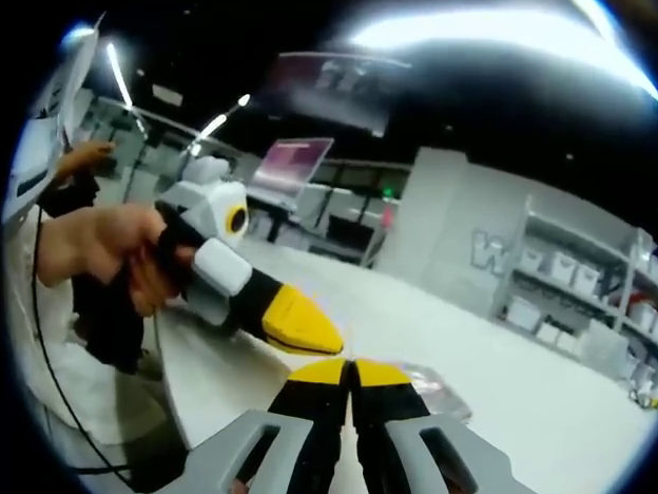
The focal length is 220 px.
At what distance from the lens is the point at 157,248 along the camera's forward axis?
129 millimetres

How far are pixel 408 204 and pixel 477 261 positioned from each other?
1.241m

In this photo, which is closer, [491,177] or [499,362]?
[499,362]

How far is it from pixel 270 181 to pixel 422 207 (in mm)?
2595

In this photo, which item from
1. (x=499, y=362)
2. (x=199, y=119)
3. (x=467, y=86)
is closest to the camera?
(x=499, y=362)

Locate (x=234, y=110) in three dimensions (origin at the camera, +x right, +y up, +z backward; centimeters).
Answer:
(-210.7, 299.5, -392.4)

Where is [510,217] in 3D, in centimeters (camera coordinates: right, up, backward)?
(231.9, 40.7, -216.2)

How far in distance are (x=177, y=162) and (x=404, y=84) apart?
5.807 meters

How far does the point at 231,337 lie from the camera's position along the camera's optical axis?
0.156 meters

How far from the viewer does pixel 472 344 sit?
0.383 m

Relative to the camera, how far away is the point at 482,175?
248.9 cm

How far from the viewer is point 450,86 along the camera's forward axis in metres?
1.783

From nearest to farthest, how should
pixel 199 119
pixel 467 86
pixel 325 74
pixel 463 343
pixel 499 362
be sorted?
pixel 499 362 → pixel 463 343 → pixel 325 74 → pixel 467 86 → pixel 199 119

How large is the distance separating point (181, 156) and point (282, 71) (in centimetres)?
536.2

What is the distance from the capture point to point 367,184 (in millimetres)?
4160

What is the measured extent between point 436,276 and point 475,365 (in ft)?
8.765

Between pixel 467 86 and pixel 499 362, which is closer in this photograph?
pixel 499 362

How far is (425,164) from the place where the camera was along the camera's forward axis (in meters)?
2.954

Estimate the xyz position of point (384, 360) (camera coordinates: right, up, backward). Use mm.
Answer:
(58, -122, -214)

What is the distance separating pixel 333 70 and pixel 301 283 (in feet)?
2.605

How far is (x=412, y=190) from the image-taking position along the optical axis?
3.007m

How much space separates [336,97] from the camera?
2.165ft

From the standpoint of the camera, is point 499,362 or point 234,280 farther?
point 499,362
